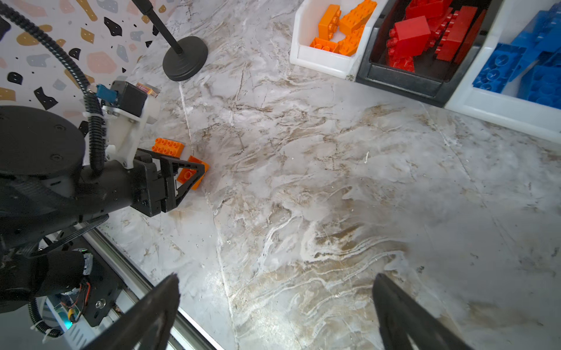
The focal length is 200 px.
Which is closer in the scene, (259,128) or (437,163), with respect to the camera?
(437,163)

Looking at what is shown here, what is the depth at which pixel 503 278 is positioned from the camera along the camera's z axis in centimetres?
21.1

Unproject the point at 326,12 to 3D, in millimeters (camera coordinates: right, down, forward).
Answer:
(91, -274, 356)

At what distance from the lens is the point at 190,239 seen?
32.3 centimetres

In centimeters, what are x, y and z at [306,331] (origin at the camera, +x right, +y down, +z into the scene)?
(3.7, 18.3, 24.3)

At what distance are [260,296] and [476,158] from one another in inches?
12.96

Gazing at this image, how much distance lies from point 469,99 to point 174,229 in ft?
1.49

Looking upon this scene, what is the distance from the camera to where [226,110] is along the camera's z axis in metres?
0.39

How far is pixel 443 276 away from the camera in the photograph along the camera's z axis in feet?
0.74

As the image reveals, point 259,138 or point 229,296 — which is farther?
point 259,138

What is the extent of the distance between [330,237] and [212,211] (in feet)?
0.63

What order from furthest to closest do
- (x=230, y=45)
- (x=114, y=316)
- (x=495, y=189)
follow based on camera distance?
(x=230, y=45), (x=114, y=316), (x=495, y=189)

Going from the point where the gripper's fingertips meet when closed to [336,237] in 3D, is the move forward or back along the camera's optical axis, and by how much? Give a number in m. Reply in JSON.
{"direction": "forward", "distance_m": 0.173}

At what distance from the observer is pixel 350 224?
26.7 cm

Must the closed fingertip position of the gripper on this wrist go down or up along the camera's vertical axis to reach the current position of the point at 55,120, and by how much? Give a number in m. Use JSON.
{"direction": "up", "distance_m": 0.090}

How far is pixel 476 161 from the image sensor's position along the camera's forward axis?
0.25m

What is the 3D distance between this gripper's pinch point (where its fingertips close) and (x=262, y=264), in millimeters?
201

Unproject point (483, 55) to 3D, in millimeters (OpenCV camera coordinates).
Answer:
(229, -122, 217)

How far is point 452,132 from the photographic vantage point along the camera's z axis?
10.59 inches

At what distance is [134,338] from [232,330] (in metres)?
0.25

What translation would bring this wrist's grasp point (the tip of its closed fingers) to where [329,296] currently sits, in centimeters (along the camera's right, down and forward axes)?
(6.8, 9.5, 15.3)

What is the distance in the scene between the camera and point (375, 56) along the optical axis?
0.29 meters

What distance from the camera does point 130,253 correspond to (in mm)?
347

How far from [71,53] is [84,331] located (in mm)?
564

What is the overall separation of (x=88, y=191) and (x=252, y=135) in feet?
0.75

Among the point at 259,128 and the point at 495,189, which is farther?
the point at 259,128

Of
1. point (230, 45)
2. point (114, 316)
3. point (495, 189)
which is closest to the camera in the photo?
point (495, 189)
